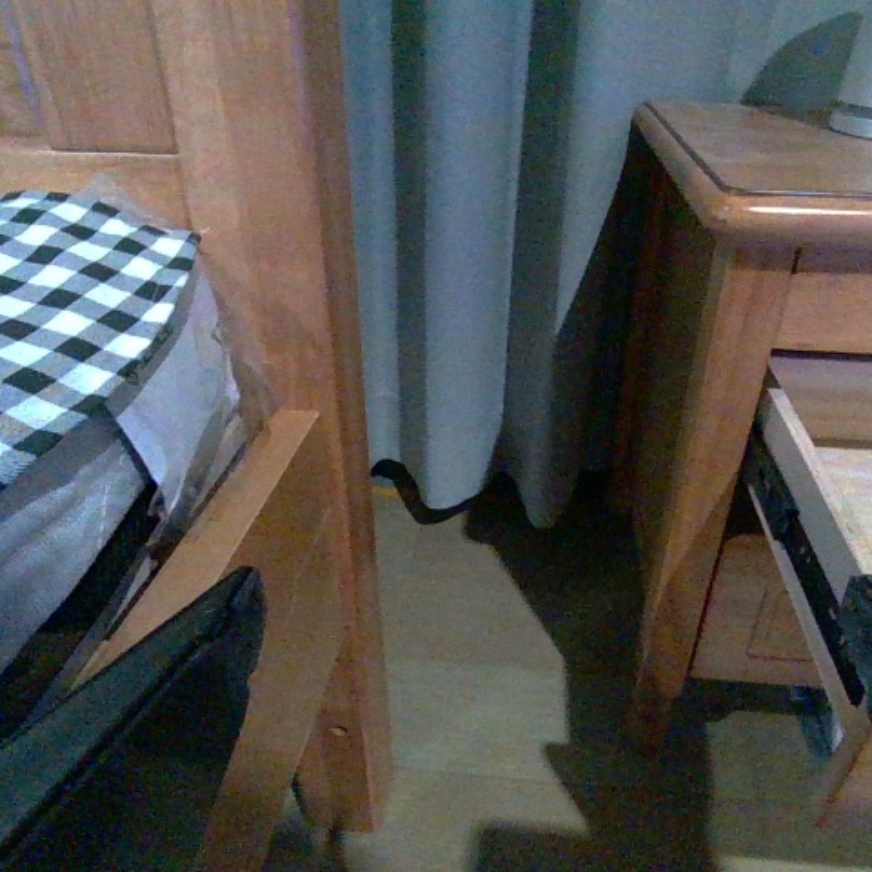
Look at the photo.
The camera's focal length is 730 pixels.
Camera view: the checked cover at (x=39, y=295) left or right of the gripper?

left

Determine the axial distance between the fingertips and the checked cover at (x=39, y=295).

17.8 cm

